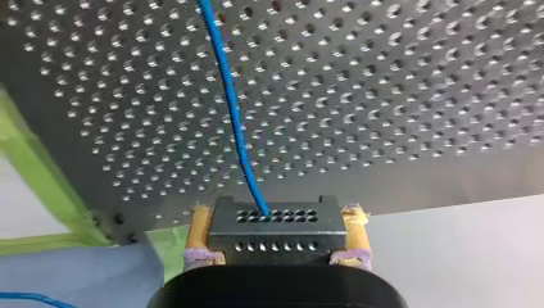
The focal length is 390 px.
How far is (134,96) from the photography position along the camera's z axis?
1.038 feet

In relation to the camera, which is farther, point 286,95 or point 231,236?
point 286,95

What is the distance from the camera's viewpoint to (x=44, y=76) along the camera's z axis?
30.8cm

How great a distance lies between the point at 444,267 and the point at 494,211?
0.097 metres

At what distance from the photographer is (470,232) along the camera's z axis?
40.0 cm

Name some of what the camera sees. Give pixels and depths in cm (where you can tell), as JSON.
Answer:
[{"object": "black connector", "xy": [276, 234], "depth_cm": 9.6}, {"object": "blue cable", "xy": [232, 108]}]

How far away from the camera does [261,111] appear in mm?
320

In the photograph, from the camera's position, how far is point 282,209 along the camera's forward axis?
0.342 feet

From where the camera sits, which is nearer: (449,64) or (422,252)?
(449,64)

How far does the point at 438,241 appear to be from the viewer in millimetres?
412

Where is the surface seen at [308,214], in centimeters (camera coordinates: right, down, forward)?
(0.9, 1.3, 10.3)

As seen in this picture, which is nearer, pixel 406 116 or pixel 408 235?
pixel 406 116

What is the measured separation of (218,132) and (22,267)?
1.129 feet

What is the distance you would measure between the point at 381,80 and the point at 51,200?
0.340m

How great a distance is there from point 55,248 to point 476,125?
0.459 meters

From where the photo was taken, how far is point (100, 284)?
49.8 cm

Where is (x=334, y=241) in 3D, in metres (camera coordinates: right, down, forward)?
(0.015, 0.020, 0.099)

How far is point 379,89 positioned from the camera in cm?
30.3
